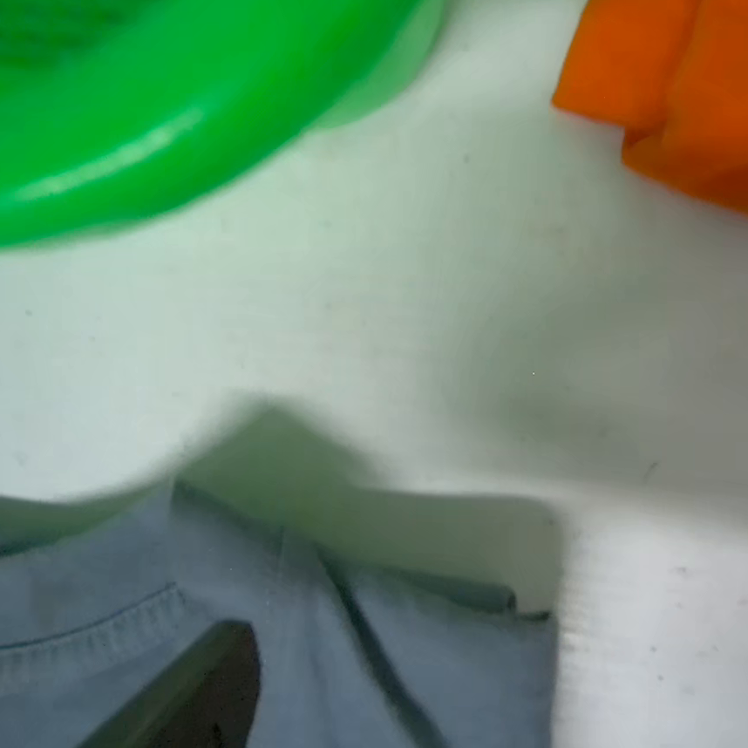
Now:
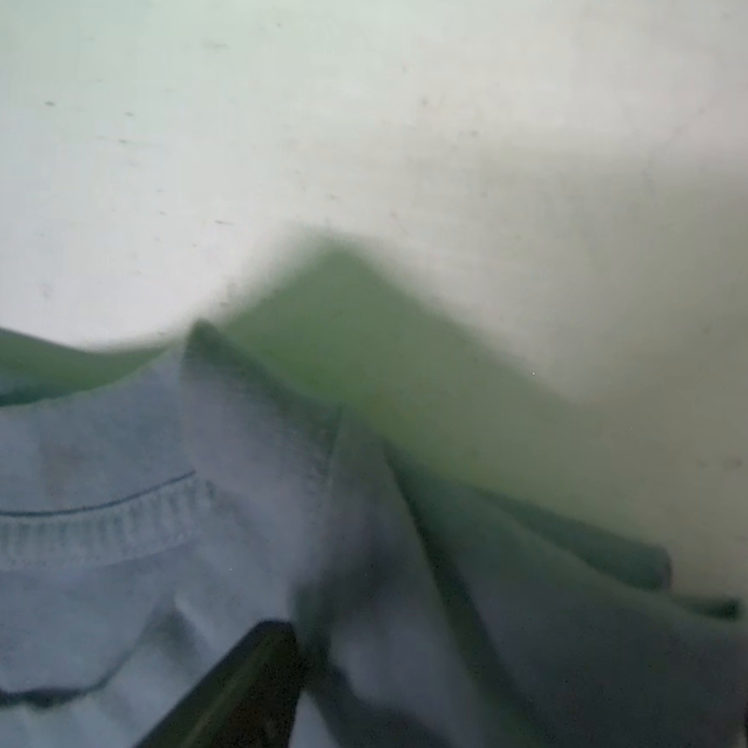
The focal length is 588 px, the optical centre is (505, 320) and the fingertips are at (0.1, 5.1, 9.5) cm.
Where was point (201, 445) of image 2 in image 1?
[183, 565]
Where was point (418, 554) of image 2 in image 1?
[345, 619]
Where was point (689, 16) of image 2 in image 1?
[491, 250]
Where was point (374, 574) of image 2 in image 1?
[312, 639]
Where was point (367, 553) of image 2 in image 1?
[306, 623]
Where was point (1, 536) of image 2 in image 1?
out of view
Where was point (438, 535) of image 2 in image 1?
[358, 604]
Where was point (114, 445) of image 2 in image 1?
[100, 576]
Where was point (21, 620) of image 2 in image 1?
[10, 738]
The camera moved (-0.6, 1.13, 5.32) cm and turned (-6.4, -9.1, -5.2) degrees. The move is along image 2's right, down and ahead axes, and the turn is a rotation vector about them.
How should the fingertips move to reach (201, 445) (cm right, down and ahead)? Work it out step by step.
Match in image 1: (183, 565)
Lens distortion: small
Without the rotation = (183, 565) rotated by (6.4, 9.1, 5.2) degrees = (289, 454)
Parallax in x = 289 - 201 = 88 px
Pixels from centre = 289 - 505 = -216 px
Depth = (focal length * move right - pixels from centre * move ahead) / parallax = (588 * (-0.6) - (-216) * 5.32) / 88 = (-352.8 - (-1149.12)) / 88 = 796.32 / 88 = 9.0 cm
Right of the camera = (x - centre x) * depth / focal length = (201 - 505) * 9.0 / 588 = -4.7 cm
Down from the camera = (y - centre y) * depth / focal length = (445 - 320) * 9.0 / 588 = 1.9 cm
Offset = (right, down, depth) - fingertips = (-4.7, 1.9, 9.0) - (0.1, 5.1, 9.5) = (-4.8, -3.2, -0.5) cm
If I closed now, would that point be between the fingertips? no
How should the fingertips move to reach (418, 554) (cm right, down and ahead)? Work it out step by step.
Match in image 1: (345, 619)
Lens distortion: small, but non-square pixels can throw off triangulation
Estimated depth: about 9.1 cm
Right of the camera: about -1.3 cm
Down from the camera: about 3.4 cm
Offset = (right, down, depth) - fingertips = (-1.3, 3.4, 9.1) - (0.1, 5.1, 9.5) = (-1.4, -1.7, -0.4) cm
If I closed now, would that point be between the fingertips? maybe
